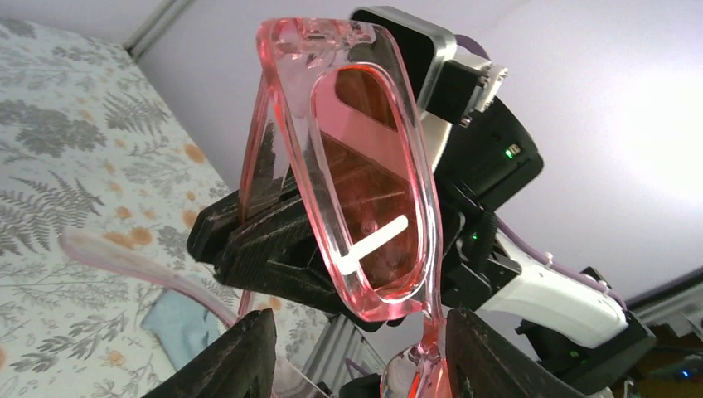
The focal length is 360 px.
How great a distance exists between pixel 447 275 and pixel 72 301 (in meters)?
0.385

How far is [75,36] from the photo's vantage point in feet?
2.029

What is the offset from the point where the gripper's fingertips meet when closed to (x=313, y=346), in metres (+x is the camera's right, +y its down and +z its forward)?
(-0.074, 0.239, 0.566)

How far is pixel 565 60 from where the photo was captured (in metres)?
0.613

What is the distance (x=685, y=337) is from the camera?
638 millimetres

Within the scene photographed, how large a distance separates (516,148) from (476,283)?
100 millimetres

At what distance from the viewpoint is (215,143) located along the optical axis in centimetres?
77.2

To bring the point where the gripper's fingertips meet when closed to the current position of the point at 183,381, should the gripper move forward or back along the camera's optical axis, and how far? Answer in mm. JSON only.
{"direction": "back", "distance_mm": 37}

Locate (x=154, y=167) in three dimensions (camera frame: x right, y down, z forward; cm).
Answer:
(-32.9, -5.1, 59.1)

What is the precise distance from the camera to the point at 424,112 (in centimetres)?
15.3

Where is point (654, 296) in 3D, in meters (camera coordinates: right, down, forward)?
(0.563, 0.184, 0.663)

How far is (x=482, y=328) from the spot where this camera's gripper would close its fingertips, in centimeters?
3.3

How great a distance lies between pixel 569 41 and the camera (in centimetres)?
60.6

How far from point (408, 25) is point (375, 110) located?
7.9cm

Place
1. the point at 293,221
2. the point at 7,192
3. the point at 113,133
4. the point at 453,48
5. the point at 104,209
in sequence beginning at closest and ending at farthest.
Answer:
the point at 293,221
the point at 453,48
the point at 7,192
the point at 104,209
the point at 113,133

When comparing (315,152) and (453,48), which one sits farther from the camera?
(453,48)

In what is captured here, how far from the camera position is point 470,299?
26.2 cm

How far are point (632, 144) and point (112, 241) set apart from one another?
0.823 metres

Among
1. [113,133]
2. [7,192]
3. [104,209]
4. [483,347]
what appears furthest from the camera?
[113,133]

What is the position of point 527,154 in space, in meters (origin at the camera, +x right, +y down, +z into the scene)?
(0.106, -0.026, 0.217)

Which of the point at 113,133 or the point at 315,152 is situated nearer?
the point at 315,152

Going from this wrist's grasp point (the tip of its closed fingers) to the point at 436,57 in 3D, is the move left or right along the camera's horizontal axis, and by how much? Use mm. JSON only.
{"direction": "right", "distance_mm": 31}

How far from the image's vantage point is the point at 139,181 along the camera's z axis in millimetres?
547

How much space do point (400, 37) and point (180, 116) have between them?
2.473ft

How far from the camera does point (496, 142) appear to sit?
0.705 ft

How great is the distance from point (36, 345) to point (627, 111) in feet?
2.831

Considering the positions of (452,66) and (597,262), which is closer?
(452,66)
